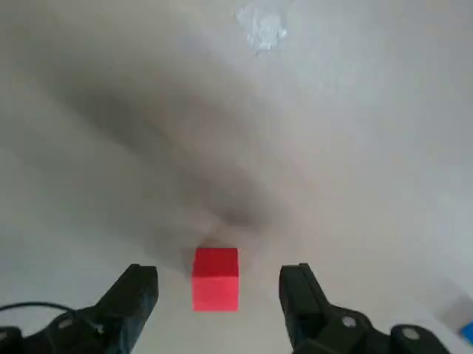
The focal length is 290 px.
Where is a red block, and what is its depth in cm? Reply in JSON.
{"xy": [216, 285], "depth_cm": 20.7}
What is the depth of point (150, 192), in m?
0.216
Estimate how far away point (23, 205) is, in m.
0.217
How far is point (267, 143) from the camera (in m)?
0.205
